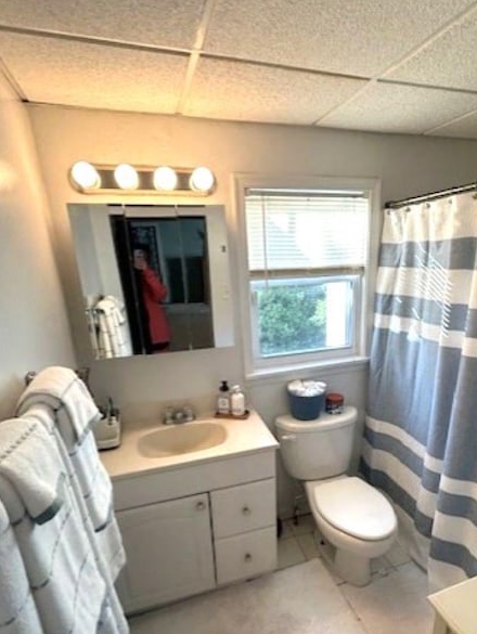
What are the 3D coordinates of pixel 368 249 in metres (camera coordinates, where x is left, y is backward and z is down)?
(-0.71, -1.96, -0.34)

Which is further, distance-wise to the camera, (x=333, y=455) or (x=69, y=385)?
(x=333, y=455)

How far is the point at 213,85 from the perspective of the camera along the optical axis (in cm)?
135

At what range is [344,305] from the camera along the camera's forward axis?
2036mm

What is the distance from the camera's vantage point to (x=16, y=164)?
1.32 metres

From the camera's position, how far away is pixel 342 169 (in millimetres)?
1855

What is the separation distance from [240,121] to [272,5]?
80cm

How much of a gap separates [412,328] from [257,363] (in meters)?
0.81

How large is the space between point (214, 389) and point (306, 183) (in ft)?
3.62

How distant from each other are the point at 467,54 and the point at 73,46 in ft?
3.58

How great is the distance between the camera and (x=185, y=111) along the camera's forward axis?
62.8 inches

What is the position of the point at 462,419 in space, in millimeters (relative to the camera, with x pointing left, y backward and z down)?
(-899, -1303, 415)

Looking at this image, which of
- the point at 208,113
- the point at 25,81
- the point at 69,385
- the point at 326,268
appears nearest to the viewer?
the point at 69,385

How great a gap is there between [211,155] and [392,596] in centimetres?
219

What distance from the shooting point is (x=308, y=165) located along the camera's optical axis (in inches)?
71.5

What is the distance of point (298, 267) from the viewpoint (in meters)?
1.89

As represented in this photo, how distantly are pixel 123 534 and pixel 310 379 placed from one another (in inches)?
45.6

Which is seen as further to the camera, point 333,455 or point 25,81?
point 333,455

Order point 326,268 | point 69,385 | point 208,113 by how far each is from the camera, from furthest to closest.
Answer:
1. point 326,268
2. point 208,113
3. point 69,385

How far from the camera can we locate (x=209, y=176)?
1.69 metres

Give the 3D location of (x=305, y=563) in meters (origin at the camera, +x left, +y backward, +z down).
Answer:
(-0.35, -1.70, 1.31)

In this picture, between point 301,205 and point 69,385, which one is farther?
point 301,205

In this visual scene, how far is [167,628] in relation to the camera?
1.43 m
